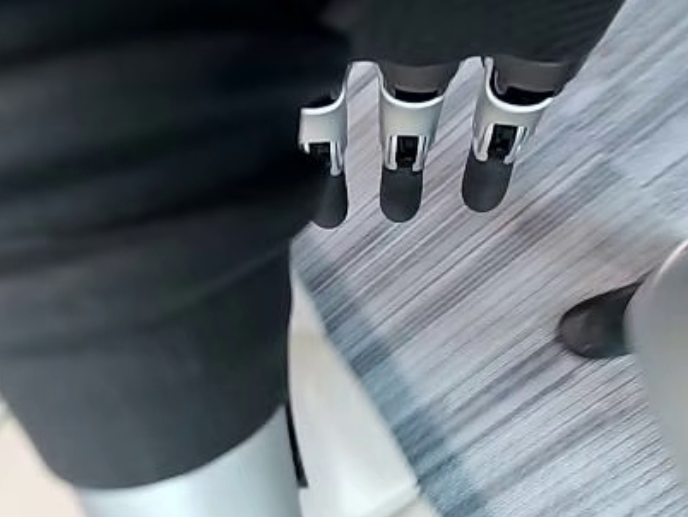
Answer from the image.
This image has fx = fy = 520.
[request] How far does the spot at pixel [243, 305] lie from the point of view of this shot?
[reply] 61 mm
[request] Find the distance between the spot at pixel [379, 507] and the grey striped carpet near [634, 96].
[reply] 470 mm
[request] How far from the camera would you say the grey striped carpet near [634, 96] is?
[reply] 519 mm
[request] Distance of the spot at pixel [260, 295] from the lens?
[reply] 63 mm
[request] Checking: how far is the spot at pixel [586, 372] from my camera right now?
[reply] 518 mm
